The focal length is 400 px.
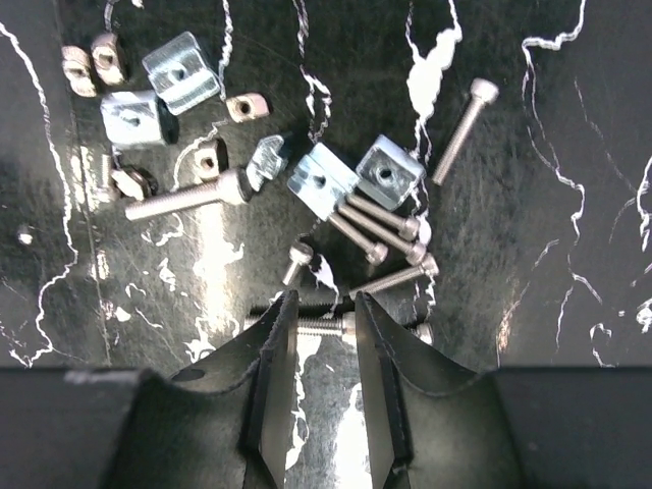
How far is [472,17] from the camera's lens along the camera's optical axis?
125 millimetres

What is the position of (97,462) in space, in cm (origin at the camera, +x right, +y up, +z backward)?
(-1.7, -1.6, -2.9)

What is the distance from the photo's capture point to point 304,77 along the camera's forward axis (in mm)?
134

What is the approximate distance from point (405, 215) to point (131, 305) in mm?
120

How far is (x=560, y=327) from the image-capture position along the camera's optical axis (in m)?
0.158

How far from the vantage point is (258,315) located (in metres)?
0.166

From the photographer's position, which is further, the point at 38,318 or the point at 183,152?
the point at 38,318

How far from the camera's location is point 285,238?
154 millimetres

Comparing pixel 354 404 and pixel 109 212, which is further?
pixel 354 404

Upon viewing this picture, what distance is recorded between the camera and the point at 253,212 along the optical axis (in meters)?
0.151

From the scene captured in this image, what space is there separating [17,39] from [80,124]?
0.033m

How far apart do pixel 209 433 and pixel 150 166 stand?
12.3 centimetres

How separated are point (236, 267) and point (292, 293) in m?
0.026

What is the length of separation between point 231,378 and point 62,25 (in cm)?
13.8

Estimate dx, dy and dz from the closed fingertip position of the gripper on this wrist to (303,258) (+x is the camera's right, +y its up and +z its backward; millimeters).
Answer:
(-8, 16, 0)

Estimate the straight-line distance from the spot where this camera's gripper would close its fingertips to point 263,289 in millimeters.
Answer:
28

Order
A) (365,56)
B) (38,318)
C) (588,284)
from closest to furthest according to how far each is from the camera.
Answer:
(365,56)
(588,284)
(38,318)

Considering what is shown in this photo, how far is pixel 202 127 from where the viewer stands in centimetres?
14.2

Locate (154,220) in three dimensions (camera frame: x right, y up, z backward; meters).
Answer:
(-0.069, 0.011, -0.155)

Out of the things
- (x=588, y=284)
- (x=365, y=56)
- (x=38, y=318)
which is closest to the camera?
(x=365, y=56)

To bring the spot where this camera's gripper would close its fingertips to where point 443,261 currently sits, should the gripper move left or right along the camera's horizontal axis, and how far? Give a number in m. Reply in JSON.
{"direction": "right", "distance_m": 0.045}

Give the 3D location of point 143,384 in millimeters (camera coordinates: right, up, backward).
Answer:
(-16, -12, -35)

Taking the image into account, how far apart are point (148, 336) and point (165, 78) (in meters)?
0.107

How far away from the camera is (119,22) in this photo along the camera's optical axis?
13.3 centimetres

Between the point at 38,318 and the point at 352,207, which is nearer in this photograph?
the point at 352,207

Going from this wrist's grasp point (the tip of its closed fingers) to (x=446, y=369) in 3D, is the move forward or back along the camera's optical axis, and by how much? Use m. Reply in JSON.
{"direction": "back", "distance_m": 0.072}

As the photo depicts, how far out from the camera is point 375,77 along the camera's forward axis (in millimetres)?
133
